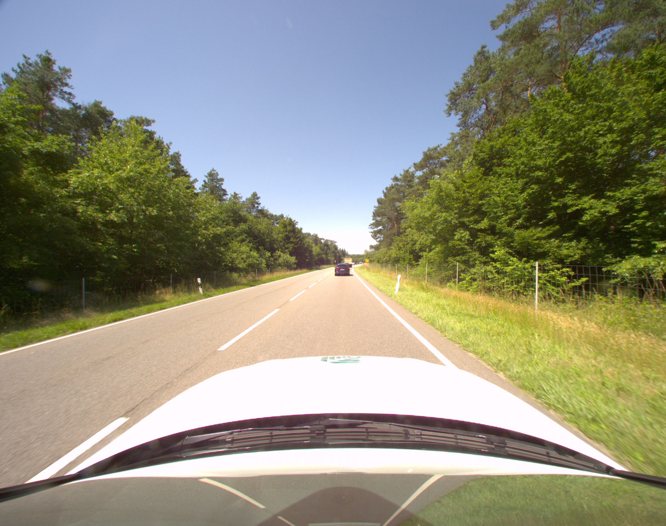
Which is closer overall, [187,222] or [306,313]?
[306,313]

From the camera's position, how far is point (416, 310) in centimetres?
749

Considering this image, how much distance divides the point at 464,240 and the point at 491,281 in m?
3.00

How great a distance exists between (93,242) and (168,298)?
375cm

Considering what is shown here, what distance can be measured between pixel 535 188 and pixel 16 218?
21.0 m

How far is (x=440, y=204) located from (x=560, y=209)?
5.71 meters

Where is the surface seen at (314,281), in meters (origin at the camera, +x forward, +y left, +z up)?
(21.57, 1.98, -1.69)

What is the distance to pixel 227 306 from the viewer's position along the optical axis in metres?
9.18

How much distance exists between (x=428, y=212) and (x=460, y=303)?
8.74 m

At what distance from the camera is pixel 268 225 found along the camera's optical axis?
168 feet

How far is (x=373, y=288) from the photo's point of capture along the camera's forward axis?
14573 millimetres

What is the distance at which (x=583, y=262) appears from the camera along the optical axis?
10.9 m

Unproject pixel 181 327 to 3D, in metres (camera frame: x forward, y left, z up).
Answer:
(6.07, 3.80, -1.58)

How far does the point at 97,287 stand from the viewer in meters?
15.8

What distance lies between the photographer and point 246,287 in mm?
16746

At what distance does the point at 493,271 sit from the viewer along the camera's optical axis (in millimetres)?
13146

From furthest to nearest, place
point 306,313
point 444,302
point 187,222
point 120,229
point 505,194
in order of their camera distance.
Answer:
point 187,222 → point 120,229 → point 505,194 → point 444,302 → point 306,313

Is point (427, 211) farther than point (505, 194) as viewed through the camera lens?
Yes

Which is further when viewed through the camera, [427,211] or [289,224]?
[289,224]

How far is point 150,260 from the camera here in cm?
1544

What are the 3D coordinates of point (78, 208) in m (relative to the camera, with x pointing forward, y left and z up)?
(11.66, 12.13, 2.46)

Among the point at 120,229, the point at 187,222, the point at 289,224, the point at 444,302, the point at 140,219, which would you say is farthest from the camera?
the point at 289,224

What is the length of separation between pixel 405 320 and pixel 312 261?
219ft
